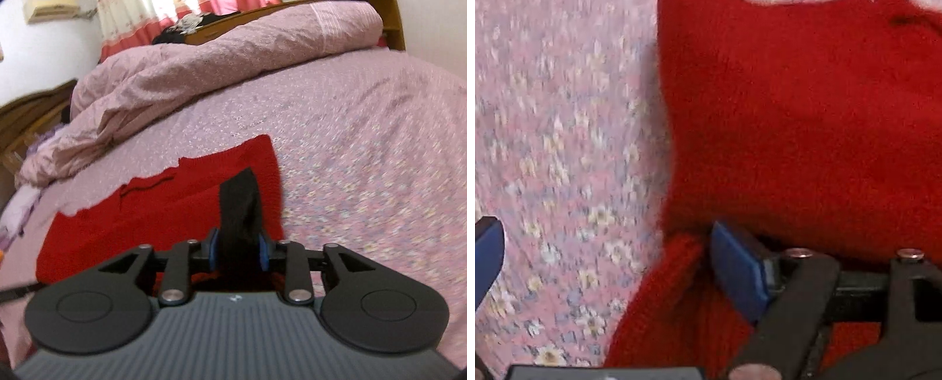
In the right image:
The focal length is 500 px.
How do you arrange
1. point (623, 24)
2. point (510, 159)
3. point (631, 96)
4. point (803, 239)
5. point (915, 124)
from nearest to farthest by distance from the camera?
point (803, 239) → point (915, 124) → point (510, 159) → point (631, 96) → point (623, 24)

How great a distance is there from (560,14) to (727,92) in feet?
0.552

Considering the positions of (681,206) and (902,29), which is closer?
(681,206)

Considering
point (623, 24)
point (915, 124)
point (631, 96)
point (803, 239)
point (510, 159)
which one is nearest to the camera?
point (803, 239)

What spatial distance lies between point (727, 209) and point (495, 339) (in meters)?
0.100

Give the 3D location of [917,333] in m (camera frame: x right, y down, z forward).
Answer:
(0.034, 0.024, 0.075)

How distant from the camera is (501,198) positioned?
0.710 feet

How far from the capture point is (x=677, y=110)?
207 millimetres

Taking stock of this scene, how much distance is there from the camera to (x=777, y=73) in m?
0.213

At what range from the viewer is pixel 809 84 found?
0.212 meters

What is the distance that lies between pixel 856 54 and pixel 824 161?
13.0 cm

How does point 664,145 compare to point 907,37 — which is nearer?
point 664,145

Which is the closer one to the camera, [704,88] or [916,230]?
[916,230]

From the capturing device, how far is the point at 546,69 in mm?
272

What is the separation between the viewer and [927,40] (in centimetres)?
31.3

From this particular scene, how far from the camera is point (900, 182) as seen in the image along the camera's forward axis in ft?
0.605

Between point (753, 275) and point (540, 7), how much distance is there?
0.906 feet

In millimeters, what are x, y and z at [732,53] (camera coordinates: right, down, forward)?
(11, -58, 214)

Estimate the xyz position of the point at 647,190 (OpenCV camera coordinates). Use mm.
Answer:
(-28, 0, 230)

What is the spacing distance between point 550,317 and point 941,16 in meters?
0.331

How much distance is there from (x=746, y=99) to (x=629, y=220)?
72 millimetres

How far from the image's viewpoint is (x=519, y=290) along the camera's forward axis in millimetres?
190

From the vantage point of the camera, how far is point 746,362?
7.1 centimetres
